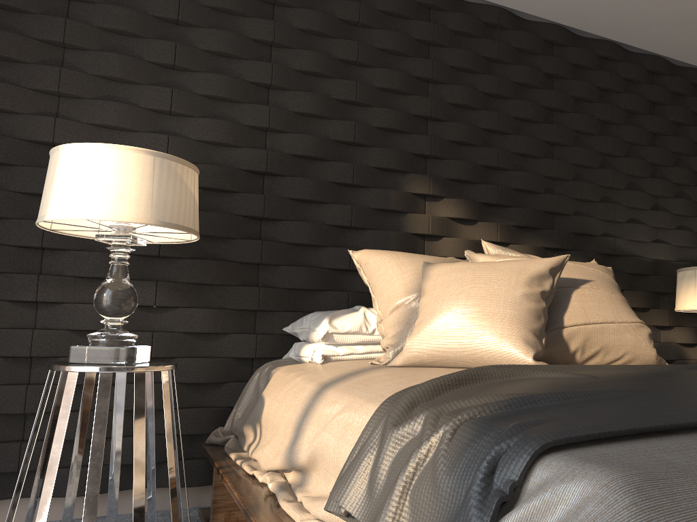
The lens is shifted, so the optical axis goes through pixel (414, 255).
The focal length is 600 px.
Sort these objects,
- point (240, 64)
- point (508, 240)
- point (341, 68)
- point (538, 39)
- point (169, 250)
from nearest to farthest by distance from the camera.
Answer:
point (169, 250) < point (240, 64) < point (341, 68) < point (508, 240) < point (538, 39)

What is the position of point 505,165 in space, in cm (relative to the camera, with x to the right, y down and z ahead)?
(48, -47, 316)

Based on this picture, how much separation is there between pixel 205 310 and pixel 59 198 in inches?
33.0

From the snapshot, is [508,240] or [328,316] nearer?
[328,316]

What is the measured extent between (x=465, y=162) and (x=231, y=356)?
1472 mm

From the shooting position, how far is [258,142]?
2.63 metres

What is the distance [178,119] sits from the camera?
2.49m

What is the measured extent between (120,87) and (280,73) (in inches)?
25.7

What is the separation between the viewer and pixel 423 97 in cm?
299

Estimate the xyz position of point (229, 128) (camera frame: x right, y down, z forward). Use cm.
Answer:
(-79, -54, 254)

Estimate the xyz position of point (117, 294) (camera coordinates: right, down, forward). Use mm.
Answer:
(-902, 120, 1818)

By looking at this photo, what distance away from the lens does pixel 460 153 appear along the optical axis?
309 cm

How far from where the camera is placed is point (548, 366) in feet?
4.95

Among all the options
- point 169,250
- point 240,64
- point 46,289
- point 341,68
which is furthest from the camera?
point 341,68

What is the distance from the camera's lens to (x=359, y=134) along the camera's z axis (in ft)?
9.21

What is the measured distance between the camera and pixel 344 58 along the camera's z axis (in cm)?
282

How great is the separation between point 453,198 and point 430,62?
27.4 inches

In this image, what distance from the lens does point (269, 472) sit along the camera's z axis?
1763 millimetres

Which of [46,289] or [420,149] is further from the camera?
[420,149]

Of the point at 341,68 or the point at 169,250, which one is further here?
the point at 341,68

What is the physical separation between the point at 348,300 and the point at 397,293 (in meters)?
0.60

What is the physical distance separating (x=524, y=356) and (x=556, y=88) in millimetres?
2196

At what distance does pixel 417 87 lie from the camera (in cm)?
300
